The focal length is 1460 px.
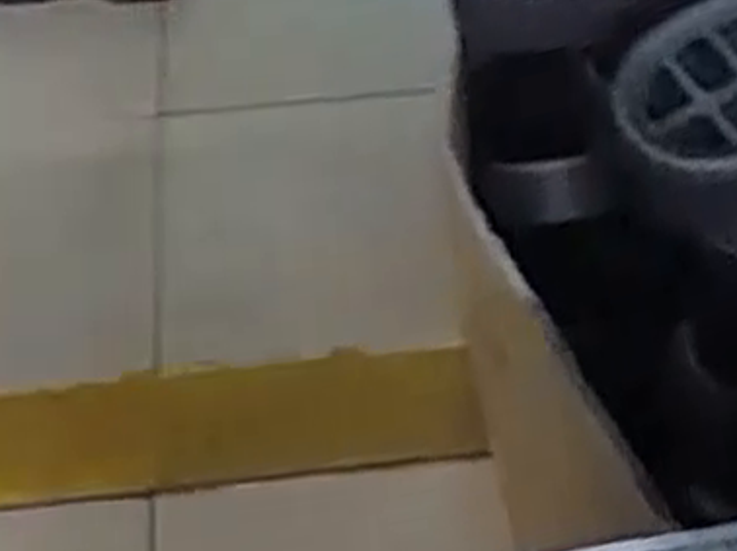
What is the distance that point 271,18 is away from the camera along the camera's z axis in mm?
1321

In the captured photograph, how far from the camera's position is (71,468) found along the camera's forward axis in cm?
115.9

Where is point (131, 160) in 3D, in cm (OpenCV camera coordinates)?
(-22.1, -10.9, 139.3)

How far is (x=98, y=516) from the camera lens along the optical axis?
114.1cm

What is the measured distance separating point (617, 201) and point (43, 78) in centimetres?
88.0

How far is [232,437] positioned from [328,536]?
112 millimetres

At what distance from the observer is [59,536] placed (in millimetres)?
1138

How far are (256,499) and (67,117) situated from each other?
51.1 centimetres

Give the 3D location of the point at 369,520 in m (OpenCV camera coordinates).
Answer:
(0.002, 0.185, 1.132)

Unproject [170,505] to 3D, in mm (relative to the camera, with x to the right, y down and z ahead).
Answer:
(-149, 174, 1148)

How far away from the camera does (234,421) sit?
1184mm

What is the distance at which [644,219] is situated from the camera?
2.376 feet

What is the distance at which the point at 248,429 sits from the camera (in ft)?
3.86

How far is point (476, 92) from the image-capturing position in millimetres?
737

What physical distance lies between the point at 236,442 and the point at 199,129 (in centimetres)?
34.3

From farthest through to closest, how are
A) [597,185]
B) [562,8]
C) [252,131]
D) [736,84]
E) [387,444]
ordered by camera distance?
[252,131] > [387,444] > [597,185] > [562,8] > [736,84]

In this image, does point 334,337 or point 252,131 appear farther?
point 252,131

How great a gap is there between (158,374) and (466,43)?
59.6cm

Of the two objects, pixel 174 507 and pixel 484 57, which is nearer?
pixel 484 57

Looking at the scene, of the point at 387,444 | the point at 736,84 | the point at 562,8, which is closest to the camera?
the point at 736,84

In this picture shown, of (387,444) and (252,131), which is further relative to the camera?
(252,131)

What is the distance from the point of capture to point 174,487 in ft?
3.79
